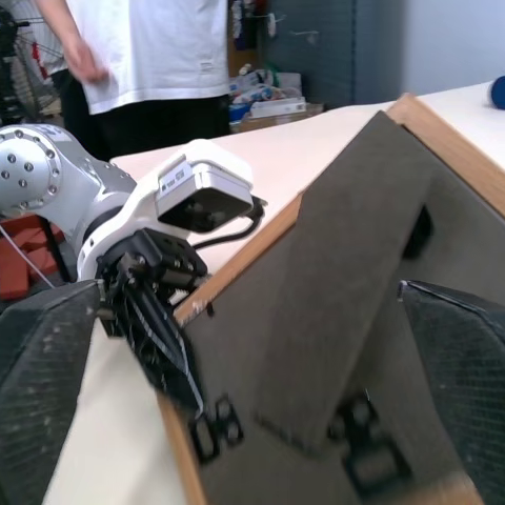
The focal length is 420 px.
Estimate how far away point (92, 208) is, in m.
0.266
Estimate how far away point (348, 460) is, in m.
0.132
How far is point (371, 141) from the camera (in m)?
0.151
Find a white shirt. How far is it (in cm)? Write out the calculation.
Position in the image: (161, 47)
Edges: (96, 57), (226, 55)
Size in the image = √((226 - 96)² + (57 - 55)²) = 130 px
Actual size ≈ 28.6 cm
Distance = focal length · actual size / size in the image = 420 · 28.6 / 130 = 92.4 cm
